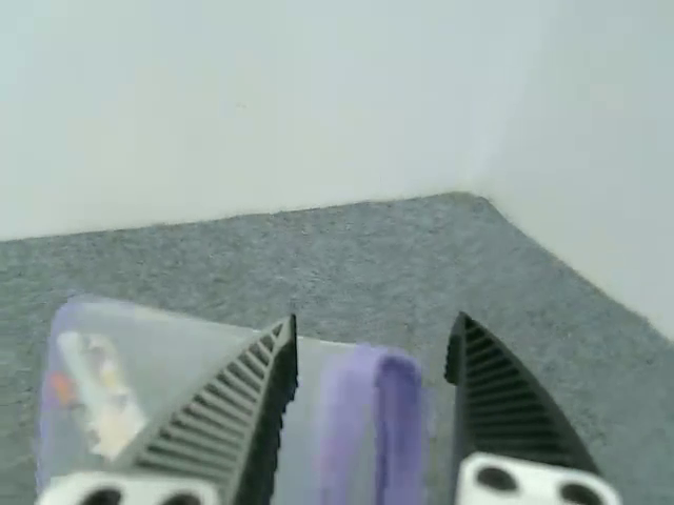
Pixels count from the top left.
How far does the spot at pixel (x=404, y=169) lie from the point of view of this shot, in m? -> I'd say 0.677 m.
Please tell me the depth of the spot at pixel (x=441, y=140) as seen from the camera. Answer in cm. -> Roughly 68.7 cm from the viewpoint.
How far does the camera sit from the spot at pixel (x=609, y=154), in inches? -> It's roughly 23.7 in from the lens.
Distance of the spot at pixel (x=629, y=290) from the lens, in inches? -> The camera is 24.0 in from the spot at pixel (x=629, y=290).
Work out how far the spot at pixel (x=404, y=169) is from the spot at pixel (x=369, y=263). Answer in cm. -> About 19.4 cm apart.
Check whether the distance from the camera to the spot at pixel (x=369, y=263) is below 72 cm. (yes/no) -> Yes.
